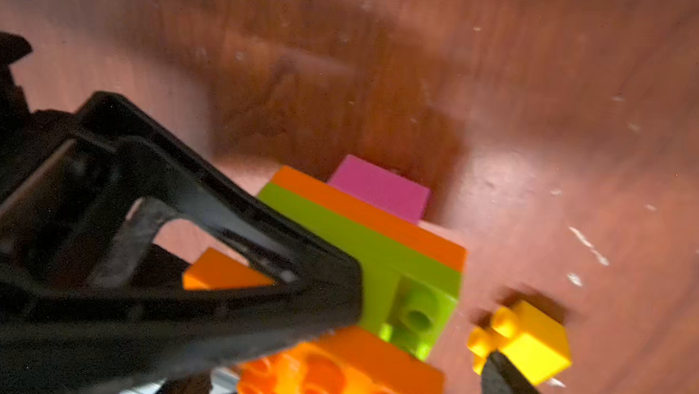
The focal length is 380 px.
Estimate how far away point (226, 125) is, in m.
0.157
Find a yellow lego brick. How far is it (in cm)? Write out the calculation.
Position in the image: (524, 333)
Edges: (474, 360), (565, 330)
Apparent size = sqrt((565 - 474)**2 + (360 - 330)**2) = 96 px
Real size ~ 3.7 cm
Depth = focal length * real size / apparent size = 380 * 3.7 / 96 = 14.6 cm
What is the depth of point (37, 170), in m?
0.087
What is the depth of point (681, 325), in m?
0.132
